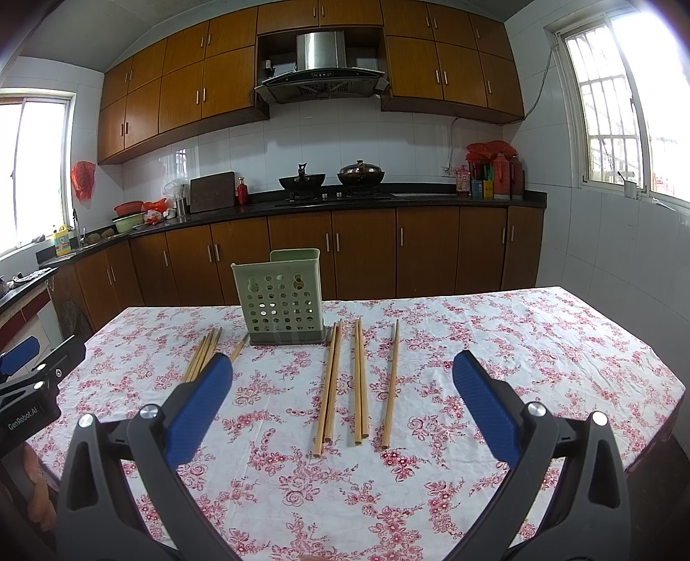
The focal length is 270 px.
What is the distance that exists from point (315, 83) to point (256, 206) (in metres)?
0.94

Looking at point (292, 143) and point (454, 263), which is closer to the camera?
point (454, 263)

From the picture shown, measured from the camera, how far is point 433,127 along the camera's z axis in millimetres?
1790

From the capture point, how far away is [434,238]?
5.054 ft

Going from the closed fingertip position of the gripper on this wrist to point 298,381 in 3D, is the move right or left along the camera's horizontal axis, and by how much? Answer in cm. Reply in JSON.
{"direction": "left", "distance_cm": 6.1}

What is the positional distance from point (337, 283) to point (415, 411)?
136.5 cm

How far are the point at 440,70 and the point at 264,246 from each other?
1.71 m

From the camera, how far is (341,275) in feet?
5.27

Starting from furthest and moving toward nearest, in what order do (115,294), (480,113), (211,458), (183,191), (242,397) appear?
(183,191) → (480,113) → (115,294) → (242,397) → (211,458)

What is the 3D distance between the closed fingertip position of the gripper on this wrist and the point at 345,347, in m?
0.28

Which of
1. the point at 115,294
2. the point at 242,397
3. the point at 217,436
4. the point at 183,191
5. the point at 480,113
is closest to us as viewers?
the point at 217,436

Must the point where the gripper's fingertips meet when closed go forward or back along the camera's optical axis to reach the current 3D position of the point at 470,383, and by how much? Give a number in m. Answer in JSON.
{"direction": "back", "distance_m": 0.037}

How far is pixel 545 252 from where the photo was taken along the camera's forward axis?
1525mm

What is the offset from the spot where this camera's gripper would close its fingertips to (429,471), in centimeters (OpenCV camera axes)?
(8.0, 14.3, 6.4)

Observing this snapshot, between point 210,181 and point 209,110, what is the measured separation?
2.011ft

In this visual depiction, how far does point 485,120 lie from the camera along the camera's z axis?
5.627 feet

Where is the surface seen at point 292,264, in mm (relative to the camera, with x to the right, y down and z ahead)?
(-72, -24, 366)

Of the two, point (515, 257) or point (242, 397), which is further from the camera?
point (515, 257)

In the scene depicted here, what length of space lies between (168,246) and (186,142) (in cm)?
100.9

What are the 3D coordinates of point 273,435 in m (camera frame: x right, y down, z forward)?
(-0.076, 0.166, 0.245)

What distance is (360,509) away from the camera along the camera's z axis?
0.537 ft

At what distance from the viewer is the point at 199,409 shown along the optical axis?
0.250ft

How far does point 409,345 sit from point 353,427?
0.588 feet

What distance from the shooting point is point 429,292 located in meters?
1.67

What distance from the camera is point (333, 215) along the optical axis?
147.6cm

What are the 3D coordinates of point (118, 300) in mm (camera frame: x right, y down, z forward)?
(-1546, 130, 1323)
